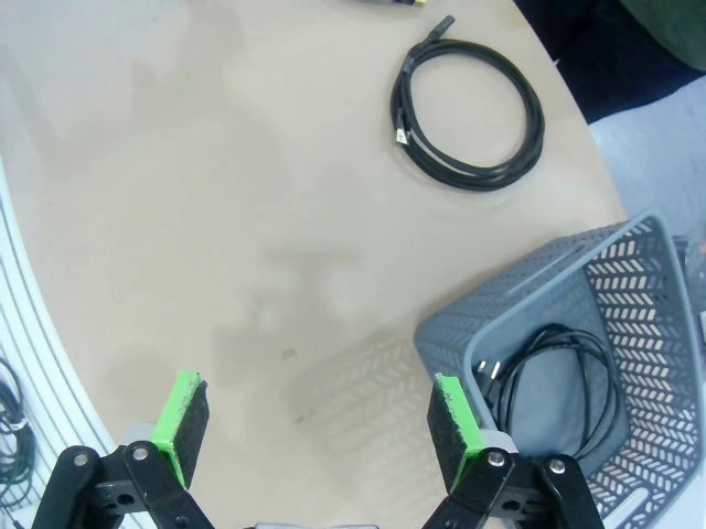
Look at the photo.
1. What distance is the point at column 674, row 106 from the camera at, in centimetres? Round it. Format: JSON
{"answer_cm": 153}
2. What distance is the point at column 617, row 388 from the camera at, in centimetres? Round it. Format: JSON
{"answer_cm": 36}
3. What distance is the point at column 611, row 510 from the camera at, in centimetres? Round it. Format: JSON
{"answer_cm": 31}
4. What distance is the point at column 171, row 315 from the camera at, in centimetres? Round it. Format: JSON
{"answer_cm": 31}
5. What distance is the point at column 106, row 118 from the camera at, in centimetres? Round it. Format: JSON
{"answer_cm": 30}
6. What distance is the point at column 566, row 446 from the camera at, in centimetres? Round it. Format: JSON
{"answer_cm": 37}
